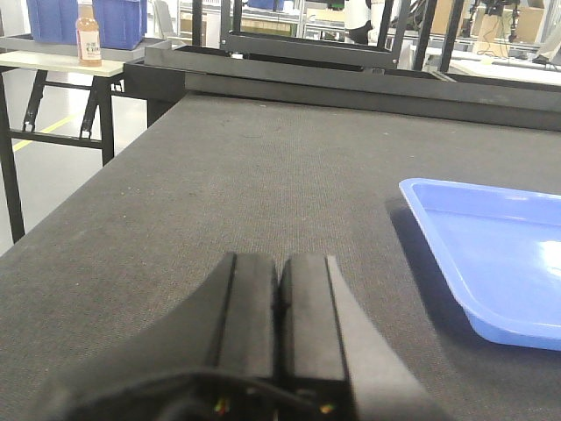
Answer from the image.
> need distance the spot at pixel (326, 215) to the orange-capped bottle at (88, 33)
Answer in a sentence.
It comes to 111.8 cm.
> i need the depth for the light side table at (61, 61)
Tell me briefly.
132.9 cm or so.
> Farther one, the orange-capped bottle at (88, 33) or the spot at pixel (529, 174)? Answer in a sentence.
The more distant is the orange-capped bottle at (88, 33).
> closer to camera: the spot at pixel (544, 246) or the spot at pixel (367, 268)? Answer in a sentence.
The spot at pixel (367, 268) is nearer the lens.
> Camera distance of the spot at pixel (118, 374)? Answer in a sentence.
That's 6.3 cm.
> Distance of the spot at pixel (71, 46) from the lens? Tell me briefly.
139.9 cm or so.
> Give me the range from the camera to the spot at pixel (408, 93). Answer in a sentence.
The camera is 95.0 cm from the spot at pixel (408, 93).
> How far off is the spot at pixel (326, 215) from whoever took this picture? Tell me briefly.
Around 48.6 cm.
